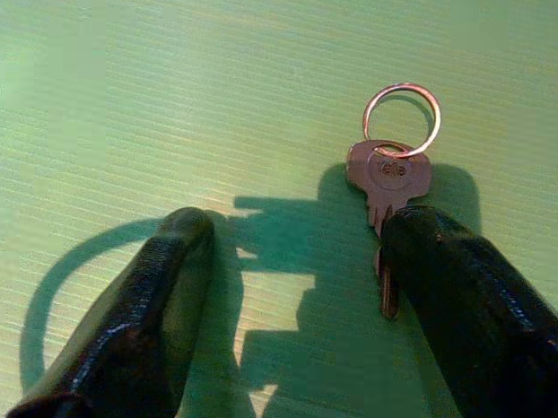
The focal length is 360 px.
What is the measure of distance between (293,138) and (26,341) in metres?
0.10

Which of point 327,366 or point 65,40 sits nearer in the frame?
point 327,366

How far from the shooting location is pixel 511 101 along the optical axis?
12.5cm

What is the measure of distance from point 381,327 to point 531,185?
2.71 inches

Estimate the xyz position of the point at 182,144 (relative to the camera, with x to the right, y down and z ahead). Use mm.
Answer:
(-32, -21, 119)

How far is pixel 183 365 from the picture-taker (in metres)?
0.07

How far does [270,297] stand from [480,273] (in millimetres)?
56

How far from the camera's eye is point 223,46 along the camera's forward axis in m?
0.13

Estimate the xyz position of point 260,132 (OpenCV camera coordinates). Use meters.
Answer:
(-0.006, -0.026, 0.121)

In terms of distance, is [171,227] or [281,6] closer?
[171,227]

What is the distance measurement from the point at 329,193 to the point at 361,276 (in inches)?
1.09

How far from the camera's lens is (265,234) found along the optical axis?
0.11 m

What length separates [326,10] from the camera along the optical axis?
0.14 meters

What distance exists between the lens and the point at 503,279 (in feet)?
0.21

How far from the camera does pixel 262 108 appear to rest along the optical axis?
0.12 m

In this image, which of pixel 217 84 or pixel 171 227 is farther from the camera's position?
pixel 217 84

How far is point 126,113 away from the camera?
0.401 ft

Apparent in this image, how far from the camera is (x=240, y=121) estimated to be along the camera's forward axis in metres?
0.12

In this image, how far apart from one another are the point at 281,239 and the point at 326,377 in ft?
0.13

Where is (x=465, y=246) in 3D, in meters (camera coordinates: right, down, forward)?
(0.038, 0.008, 0.073)
